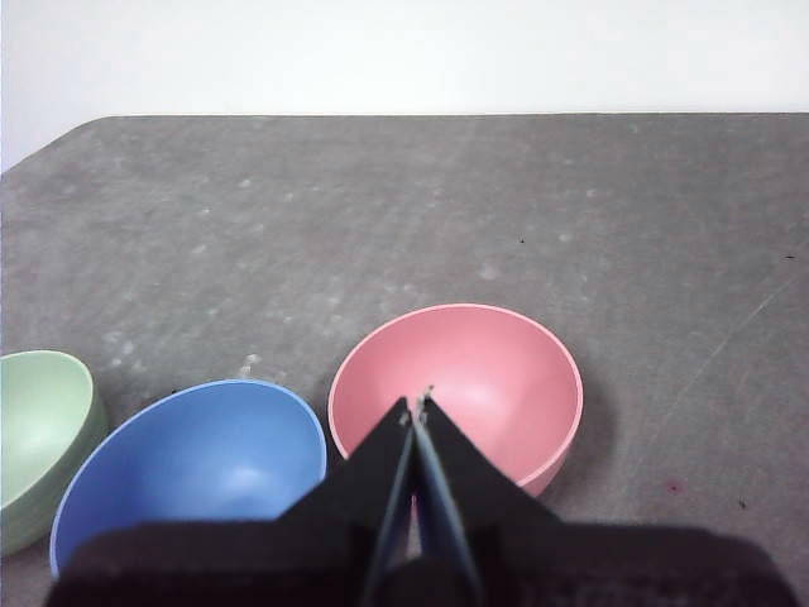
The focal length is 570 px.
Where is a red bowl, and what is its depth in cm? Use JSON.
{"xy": [501, 373], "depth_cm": 39.7}
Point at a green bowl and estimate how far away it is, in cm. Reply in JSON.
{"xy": [54, 417], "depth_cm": 42.2}
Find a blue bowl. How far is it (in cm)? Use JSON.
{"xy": [231, 449], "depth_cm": 37.8}
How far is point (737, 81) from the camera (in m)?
0.677
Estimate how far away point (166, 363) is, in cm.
48.5
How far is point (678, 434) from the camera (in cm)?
37.4
